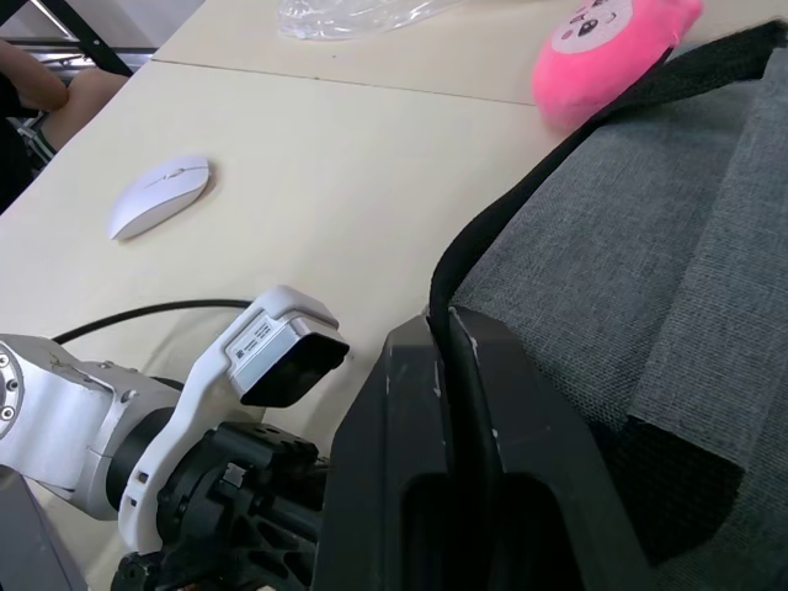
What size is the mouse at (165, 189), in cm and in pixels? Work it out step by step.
Real size ≈ 10.3 cm
Edge pixels: (109, 222), (209, 165)
Size in pixels = √((209 - 109)² + (222 - 165)²) = 115 px
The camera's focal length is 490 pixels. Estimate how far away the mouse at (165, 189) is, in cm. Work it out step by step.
Depth = focal length × real size / size in pixels = 490 × 10.3 / 115 = 43.9 cm
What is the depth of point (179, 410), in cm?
18.2
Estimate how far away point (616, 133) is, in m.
0.140
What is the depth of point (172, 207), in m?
0.411
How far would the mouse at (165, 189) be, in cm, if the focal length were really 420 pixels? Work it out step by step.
Depth = focal length × real size / size in pixels = 420 × 10.3 / 115 = 37.6 cm
